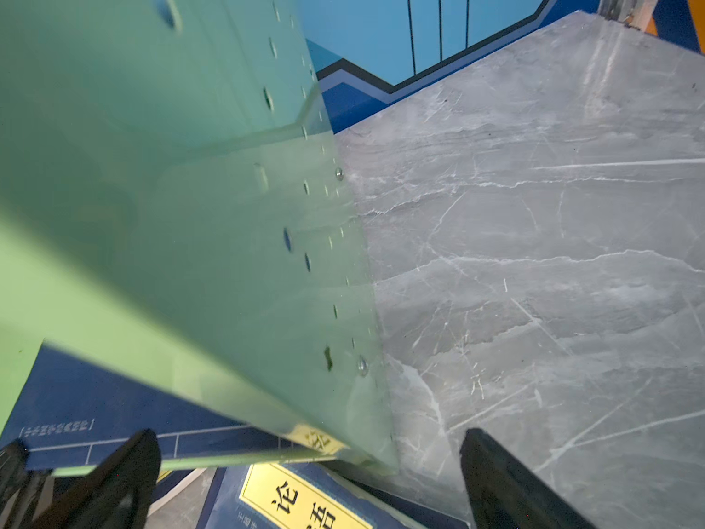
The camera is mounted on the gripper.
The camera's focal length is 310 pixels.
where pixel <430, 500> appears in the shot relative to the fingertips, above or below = Below.
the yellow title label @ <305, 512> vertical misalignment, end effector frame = Down: 14.5 centimeters.
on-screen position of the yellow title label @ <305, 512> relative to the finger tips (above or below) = Below.
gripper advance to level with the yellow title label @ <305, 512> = 5.6 centimeters.
